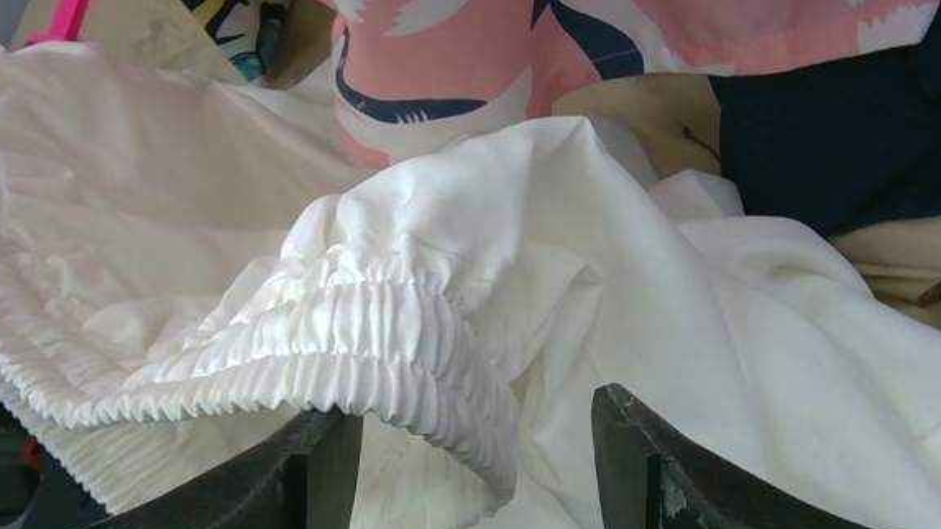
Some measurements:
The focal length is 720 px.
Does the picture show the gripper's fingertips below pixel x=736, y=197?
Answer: yes
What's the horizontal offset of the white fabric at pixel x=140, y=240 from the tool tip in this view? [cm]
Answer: left: 10 cm
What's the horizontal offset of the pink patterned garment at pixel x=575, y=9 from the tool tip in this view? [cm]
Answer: right: 3 cm
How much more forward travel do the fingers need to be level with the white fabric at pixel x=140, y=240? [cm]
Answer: 6 cm
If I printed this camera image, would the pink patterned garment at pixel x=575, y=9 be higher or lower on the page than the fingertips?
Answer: higher
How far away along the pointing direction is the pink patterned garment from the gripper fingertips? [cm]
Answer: 16 cm
